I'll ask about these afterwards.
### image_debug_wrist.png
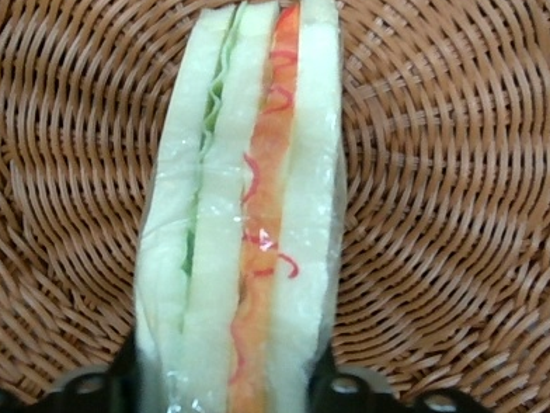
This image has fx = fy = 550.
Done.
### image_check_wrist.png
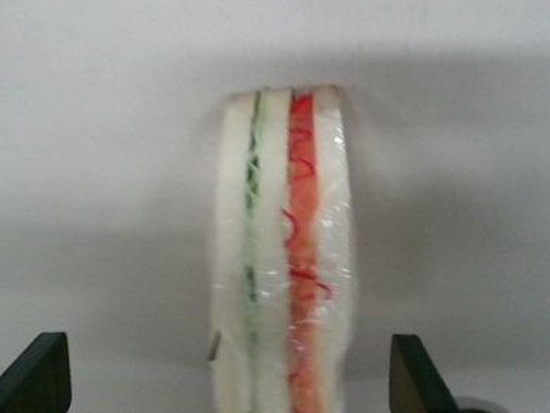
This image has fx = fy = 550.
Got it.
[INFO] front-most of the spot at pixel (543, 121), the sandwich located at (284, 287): The sandwich located at (284, 287)
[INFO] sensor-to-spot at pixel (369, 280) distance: 26.5 cm
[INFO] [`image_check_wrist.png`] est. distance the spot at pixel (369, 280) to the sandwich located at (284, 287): 9.6 cm
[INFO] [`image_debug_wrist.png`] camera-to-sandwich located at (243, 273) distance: 13.4 cm
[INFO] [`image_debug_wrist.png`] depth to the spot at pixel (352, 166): 20.1 cm
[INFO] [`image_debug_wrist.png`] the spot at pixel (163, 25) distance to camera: 19.3 cm
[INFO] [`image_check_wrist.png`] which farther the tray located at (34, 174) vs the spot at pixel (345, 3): The tray located at (34, 174)
